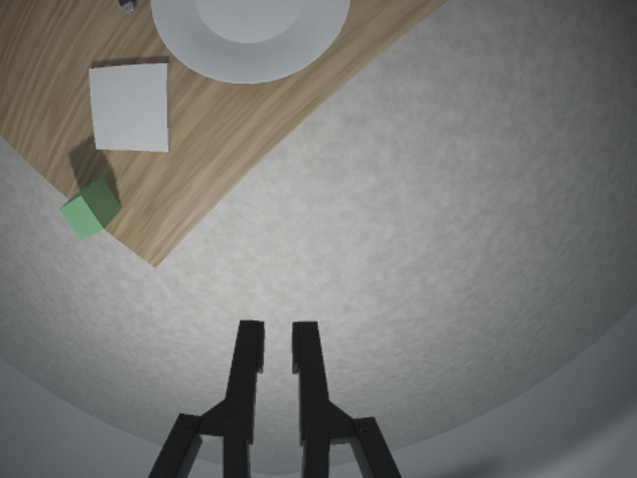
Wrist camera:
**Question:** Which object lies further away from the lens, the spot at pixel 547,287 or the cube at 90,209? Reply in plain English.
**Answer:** Between the cube at 90,209 and the spot at pixel 547,287, the one that lies farther from the camera is the spot at pixel 547,287.

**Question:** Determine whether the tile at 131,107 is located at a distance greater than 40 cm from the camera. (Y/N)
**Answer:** N

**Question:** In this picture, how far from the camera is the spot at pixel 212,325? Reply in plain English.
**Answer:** The range from the camera to the spot at pixel 212,325 is 152.5 cm.

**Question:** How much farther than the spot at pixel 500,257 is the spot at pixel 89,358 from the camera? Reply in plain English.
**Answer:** From the camera, the spot at pixel 89,358 is more distant than the spot at pixel 500,257 by 39.5 cm.

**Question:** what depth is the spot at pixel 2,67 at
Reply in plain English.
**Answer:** From where the picture was taken, the spot at pixel 2,67 is about 19.8 cm away.

